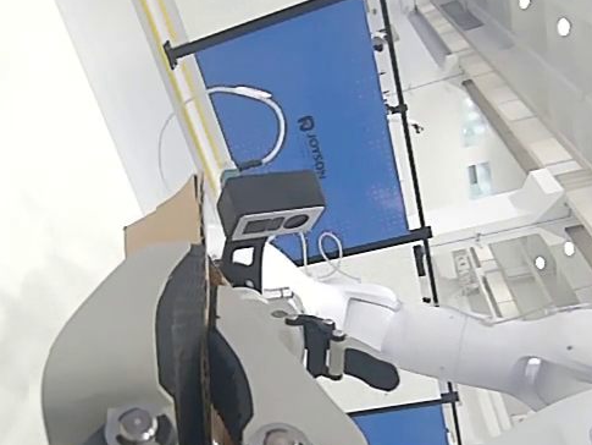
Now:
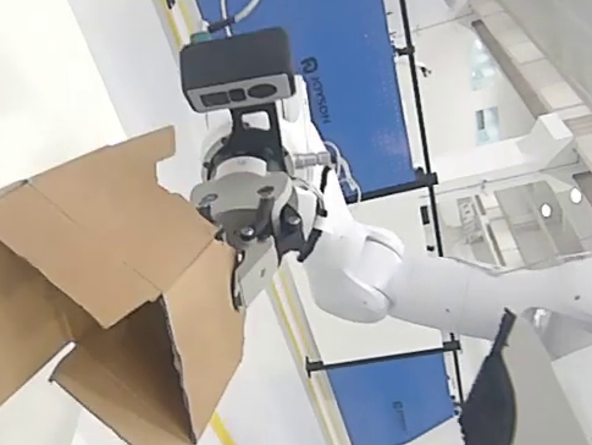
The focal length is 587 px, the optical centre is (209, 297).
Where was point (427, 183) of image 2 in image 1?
[422, 237]
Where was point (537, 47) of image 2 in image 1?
[526, 105]
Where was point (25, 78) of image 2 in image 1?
[42, 141]
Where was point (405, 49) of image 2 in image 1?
[398, 107]
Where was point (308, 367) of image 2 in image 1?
hidden
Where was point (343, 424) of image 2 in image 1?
out of view
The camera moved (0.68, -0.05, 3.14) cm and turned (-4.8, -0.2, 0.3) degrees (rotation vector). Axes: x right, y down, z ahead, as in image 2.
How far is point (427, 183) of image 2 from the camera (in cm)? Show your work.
Match in image 1: (422, 237)
Lens distortion: small
Corrected for the turn = (422, 237) rotated by (4.8, 0.2, -0.3) degrees = (427, 186)
Parallax in y = 186 - 183 = 3 px, too small to triangulate
Estimated depth: about 348.3 cm
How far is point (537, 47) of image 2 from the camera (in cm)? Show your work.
Match in image 1: (526, 105)
Lens distortion: too large to triangulate
Estimated depth: about 635.3 cm
